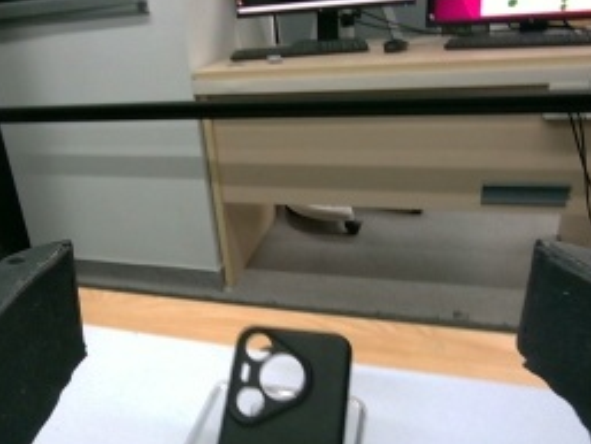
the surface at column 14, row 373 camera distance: 0.07 metres
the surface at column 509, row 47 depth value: 1.39 metres
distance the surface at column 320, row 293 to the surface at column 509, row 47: 0.92 metres
